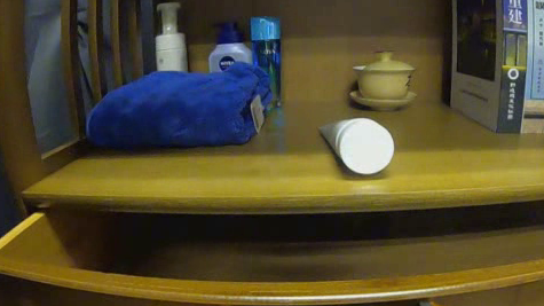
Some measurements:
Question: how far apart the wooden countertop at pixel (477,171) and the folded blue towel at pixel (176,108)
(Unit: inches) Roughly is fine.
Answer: 10 inches

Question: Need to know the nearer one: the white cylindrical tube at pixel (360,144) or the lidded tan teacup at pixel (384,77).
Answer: the white cylindrical tube

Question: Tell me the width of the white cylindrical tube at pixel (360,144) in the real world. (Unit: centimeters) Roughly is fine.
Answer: 4 centimeters

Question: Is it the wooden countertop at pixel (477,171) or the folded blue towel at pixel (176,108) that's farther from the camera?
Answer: the folded blue towel

